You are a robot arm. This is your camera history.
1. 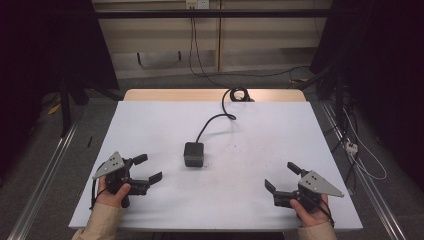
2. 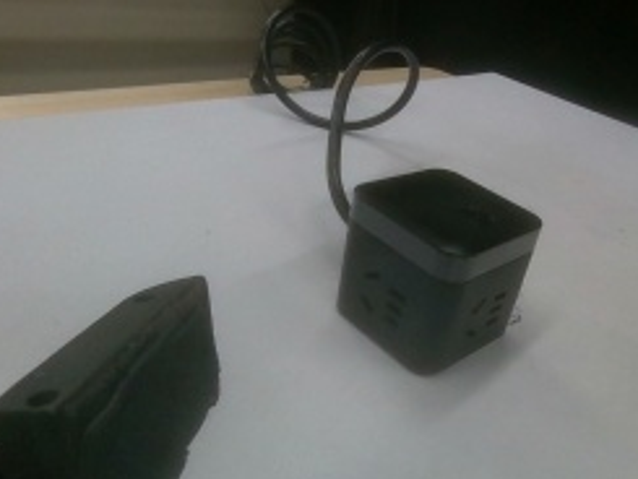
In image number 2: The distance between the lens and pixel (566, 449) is 18.9cm.
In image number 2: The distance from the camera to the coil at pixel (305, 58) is 56.1cm.
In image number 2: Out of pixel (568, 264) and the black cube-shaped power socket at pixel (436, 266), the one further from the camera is pixel (568, 264).
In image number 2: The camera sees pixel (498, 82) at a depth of 64.7cm.
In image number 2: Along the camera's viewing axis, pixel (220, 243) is 28.4cm out.
